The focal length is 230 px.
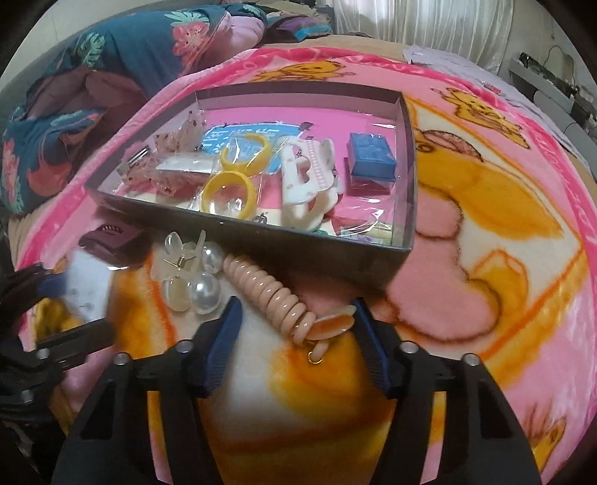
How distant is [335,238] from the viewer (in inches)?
3.66

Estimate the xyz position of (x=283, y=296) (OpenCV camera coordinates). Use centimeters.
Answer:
(-0.6, 2.4, 10.7)

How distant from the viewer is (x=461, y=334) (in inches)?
3.86

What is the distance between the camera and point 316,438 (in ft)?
0.250

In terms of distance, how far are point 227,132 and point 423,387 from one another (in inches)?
10.78

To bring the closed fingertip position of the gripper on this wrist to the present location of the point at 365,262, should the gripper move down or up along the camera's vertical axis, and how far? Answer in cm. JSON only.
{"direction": "up", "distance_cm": 2.9}

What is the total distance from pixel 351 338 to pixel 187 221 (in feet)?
0.359

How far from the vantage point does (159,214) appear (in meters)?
0.127

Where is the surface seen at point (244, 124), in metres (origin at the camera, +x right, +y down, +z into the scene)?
(-0.061, -0.144, 0.241)

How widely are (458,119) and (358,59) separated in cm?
32.7

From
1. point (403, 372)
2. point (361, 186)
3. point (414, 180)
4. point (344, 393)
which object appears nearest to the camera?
point (403, 372)

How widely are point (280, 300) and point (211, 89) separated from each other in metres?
0.329

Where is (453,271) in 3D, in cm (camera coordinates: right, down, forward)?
(10.2, 1.7, 12.1)

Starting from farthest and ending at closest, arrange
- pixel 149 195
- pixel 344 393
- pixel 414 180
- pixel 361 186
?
pixel 149 195, pixel 361 186, pixel 414 180, pixel 344 393

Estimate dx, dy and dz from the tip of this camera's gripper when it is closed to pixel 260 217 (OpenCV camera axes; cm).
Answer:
(-2.5, -5.5, 2.4)

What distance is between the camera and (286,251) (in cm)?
11.3

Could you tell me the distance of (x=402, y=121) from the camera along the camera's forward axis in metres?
0.184

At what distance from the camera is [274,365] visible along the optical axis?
101 millimetres

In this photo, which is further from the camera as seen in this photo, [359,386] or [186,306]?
[186,306]

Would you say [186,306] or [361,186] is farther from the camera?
[361,186]

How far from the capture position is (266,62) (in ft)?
1.435

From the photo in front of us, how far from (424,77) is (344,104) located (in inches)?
13.01

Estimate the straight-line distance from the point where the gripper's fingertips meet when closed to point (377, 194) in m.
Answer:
0.095

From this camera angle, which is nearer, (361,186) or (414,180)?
(414,180)

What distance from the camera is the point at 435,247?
133 mm

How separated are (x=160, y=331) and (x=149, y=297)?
0.026 m

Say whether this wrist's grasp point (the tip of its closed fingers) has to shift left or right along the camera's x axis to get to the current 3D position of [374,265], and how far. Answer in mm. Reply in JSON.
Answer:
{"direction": "right", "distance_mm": 35}
